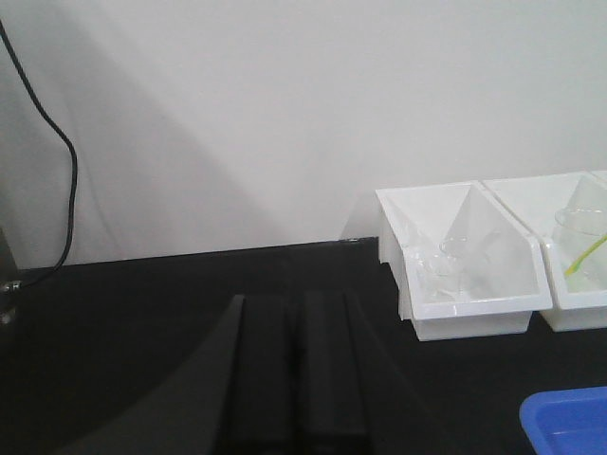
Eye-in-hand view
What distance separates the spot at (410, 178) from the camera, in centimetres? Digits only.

76.2

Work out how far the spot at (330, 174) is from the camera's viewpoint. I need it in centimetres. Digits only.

75.7

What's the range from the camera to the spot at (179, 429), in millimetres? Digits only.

65

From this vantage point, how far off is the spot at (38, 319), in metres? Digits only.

0.686

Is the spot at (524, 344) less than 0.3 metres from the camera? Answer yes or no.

No.

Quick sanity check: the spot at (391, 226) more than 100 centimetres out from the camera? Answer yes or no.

No.

